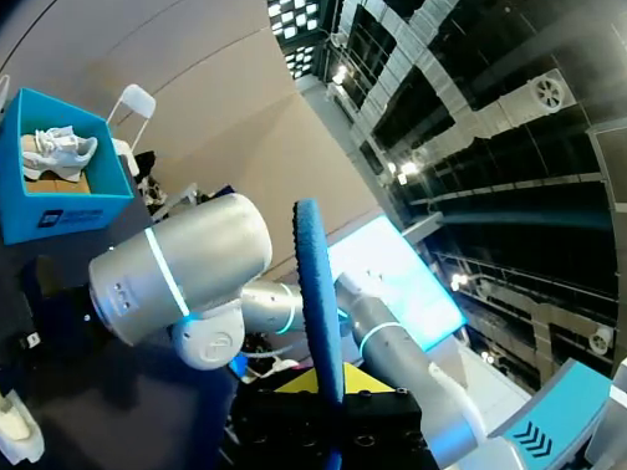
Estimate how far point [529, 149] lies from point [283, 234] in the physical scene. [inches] 176.0
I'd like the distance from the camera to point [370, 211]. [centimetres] 224.4
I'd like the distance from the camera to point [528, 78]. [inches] 99.8
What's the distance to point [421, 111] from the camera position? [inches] 205.7
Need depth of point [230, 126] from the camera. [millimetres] 2359
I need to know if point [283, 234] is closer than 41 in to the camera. Nope
